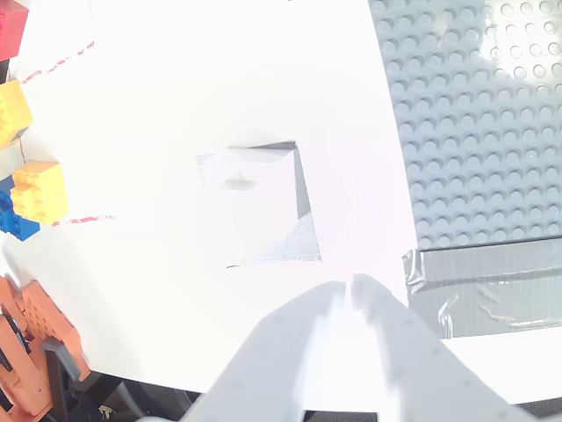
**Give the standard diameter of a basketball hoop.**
About 46 cm (18 inches)

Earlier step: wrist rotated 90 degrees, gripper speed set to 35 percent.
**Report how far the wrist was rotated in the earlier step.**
90 degrees

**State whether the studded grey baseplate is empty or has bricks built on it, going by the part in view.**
Empty

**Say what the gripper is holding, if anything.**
Nothing that can be seen

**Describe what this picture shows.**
A bright white work surface with a grey studded baseplate on the right, colourful blocks and an orange device on the left, a patch with grey edges in the middle, and a blurry gripper at the bottom.

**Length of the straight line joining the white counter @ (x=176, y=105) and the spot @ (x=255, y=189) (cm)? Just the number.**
5.4

